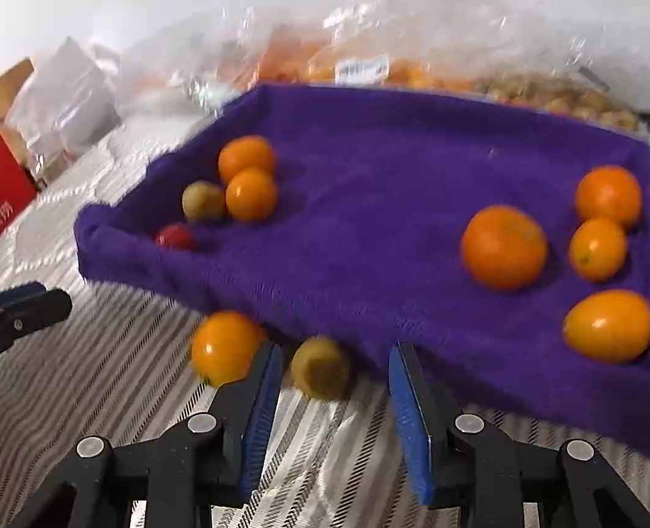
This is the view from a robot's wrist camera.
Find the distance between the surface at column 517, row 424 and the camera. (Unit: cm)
12.6

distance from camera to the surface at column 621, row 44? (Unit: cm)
19.5

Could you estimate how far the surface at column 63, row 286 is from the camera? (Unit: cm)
22.0

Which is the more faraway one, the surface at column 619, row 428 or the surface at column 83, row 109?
surface at column 83, row 109

